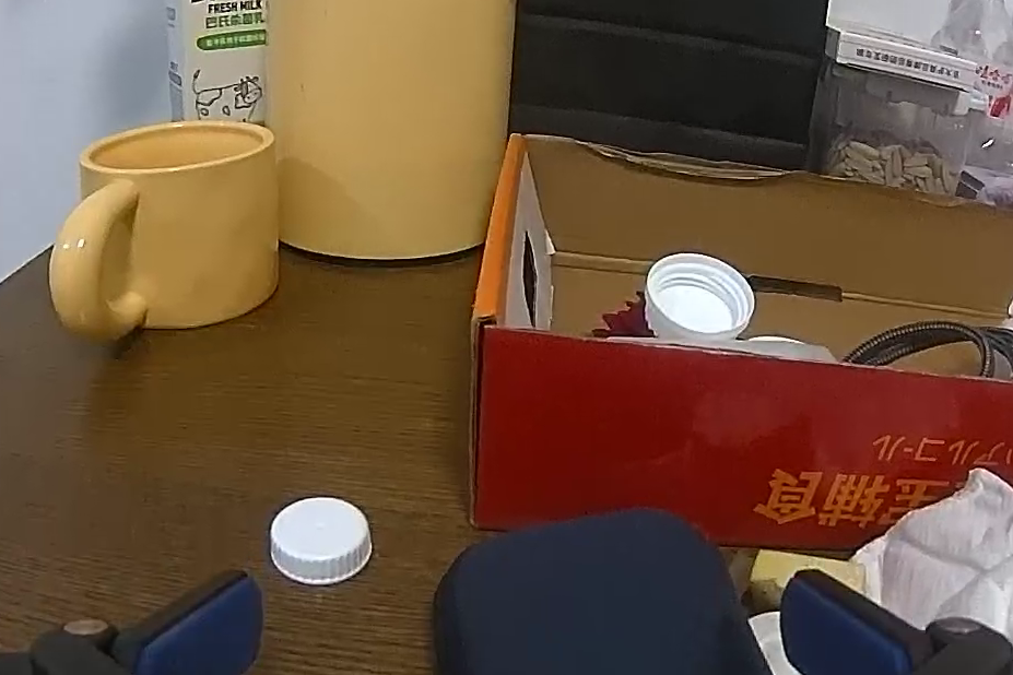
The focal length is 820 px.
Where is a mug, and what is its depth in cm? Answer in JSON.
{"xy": [178, 243], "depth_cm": 32.6}
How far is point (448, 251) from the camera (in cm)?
43.1
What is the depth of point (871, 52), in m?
0.446
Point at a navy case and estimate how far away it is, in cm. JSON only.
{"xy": [604, 651], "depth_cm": 16.7}
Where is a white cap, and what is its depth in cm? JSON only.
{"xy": [320, 539], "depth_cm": 22.3}
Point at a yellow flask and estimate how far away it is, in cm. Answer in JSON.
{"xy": [397, 30], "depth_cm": 36.8}
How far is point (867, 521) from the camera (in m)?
0.238
